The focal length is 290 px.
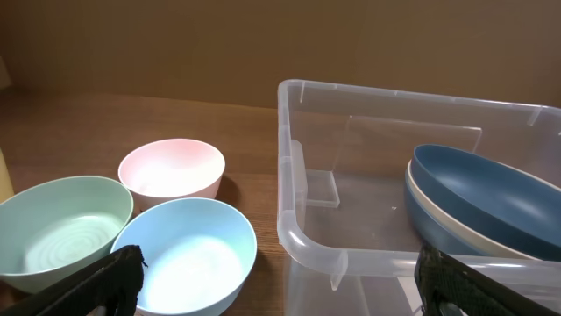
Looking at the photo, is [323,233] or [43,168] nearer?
[323,233]

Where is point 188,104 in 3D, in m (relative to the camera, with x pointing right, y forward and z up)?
(-0.191, 0.586, 0.111)

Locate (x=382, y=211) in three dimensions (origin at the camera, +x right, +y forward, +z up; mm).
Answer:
(132, 369, -69)

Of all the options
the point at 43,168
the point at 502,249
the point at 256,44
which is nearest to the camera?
the point at 502,249

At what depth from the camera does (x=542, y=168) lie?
39.0cm

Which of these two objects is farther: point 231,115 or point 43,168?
point 231,115

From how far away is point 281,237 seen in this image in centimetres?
15.3

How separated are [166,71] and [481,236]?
0.578 m

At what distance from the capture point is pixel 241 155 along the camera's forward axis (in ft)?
1.470

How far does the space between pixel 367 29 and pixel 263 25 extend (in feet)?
0.639

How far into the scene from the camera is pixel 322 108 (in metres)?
0.374

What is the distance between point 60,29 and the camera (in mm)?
532

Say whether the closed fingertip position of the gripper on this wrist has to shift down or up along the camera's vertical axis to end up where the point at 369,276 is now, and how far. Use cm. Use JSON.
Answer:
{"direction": "down", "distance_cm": 2.5}

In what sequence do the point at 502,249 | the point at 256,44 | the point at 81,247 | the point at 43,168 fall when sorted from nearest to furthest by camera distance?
the point at 502,249
the point at 81,247
the point at 43,168
the point at 256,44

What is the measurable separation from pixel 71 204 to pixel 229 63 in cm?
37.6

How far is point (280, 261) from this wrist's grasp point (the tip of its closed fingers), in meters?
0.210

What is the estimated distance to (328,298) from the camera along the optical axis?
0.262 m

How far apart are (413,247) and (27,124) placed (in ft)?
2.004

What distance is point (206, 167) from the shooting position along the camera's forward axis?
37.4 centimetres

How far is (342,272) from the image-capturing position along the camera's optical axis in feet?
0.460

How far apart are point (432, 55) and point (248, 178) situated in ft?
1.440

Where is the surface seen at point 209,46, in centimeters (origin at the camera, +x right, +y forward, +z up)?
(-13.9, 54.7, 21.7)

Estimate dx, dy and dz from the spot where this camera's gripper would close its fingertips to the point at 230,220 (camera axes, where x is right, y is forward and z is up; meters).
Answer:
(-0.049, 0.188, -0.028)

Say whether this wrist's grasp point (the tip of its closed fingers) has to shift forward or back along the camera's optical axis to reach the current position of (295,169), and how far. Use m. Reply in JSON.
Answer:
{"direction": "forward", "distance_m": 0.121}

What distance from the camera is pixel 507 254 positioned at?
0.777ft

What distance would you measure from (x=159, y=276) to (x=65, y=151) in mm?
283
